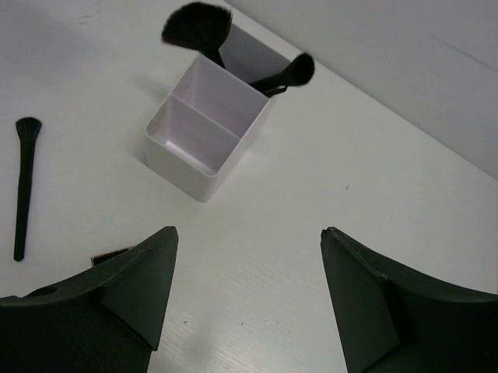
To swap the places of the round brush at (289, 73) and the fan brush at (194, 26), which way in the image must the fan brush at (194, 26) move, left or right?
Right.

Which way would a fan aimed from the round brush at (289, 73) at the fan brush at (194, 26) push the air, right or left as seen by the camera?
Left.

